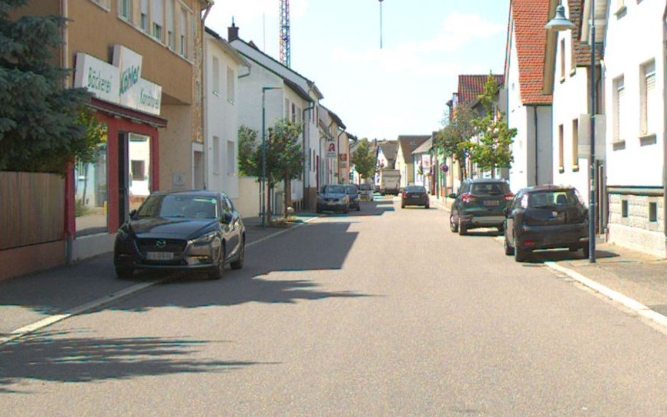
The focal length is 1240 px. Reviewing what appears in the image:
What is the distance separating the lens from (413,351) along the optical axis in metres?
11.5

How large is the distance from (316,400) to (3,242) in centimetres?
1275

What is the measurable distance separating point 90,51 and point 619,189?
12.5 metres

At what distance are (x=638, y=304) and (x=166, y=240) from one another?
839 cm

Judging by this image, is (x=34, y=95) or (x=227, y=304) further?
(x=34, y=95)

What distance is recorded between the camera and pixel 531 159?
53092 millimetres

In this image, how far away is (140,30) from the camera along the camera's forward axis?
3188 centimetres

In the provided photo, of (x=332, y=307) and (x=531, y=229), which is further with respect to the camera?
(x=531, y=229)

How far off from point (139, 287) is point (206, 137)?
78.9 feet

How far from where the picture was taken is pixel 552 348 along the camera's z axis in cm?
1153

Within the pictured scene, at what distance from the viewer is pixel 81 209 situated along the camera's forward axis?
2775cm

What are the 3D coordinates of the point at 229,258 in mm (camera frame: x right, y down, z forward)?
(-1836, 840, 22273)

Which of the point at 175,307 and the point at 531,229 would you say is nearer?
the point at 175,307

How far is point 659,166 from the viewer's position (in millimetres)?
24273

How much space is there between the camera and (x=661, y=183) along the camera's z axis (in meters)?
24.1

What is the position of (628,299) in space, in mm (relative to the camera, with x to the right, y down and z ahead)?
(3933, 1159, 16350)

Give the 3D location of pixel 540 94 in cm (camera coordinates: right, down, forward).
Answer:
(890, -470, 5311)

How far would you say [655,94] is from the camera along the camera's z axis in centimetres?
2511

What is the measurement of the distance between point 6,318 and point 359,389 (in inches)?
285

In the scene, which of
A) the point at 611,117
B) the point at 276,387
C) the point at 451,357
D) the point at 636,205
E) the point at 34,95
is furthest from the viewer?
the point at 611,117

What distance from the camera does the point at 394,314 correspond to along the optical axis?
573 inches

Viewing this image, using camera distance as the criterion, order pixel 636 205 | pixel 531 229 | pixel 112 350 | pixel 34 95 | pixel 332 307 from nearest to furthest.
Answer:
pixel 112 350, pixel 332 307, pixel 34 95, pixel 531 229, pixel 636 205

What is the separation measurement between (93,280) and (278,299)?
474 centimetres
